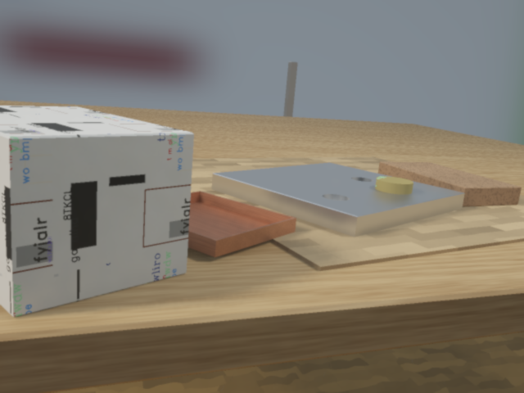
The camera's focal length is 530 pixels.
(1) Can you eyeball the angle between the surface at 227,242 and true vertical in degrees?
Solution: 1
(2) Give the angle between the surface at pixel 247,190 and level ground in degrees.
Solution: 90
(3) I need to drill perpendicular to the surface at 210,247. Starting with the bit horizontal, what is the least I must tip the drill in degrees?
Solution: 0
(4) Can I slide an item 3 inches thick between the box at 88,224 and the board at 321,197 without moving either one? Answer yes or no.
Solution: yes
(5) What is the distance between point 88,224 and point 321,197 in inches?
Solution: 8
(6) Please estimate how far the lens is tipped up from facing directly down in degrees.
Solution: 77
